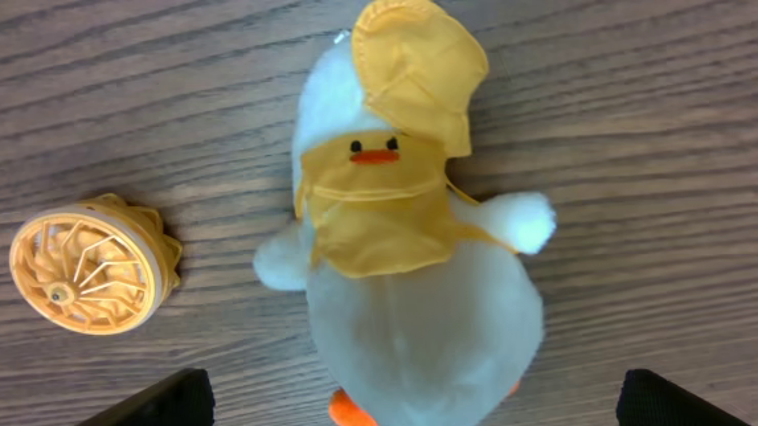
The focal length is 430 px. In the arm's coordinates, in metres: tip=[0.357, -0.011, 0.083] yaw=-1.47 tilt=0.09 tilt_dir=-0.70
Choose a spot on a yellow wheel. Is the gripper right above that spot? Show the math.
Yellow wheel: at (93, 253)
Where the gripper would land: (406, 370)
Error right in the picture: about -0.109 m
Error up in the picture: about 0.007 m
Picture right, in the arm's axes = (cos(yaw), sin(yaw)) = (cos(-1.47), sin(-1.47)) = (0.101, -0.995)
Picture up, in the arm's axes = (-sin(yaw), cos(yaw)) = (0.995, 0.101)
Move = error right * picture right + error up * picture up = -0.109 * (0.101, -0.995) + 0.007 * (0.995, 0.101) = (-0.004, 0.109) m
Target = tip + move = (0.357, -0.011) + (-0.004, 0.109) = (0.353, 0.098) m
Distance to move = sqrt((-0.004)^2 + 0.109^2) = 0.109 m
Lined up (within 0.02 m)? 0.109 >= 0.02, so no
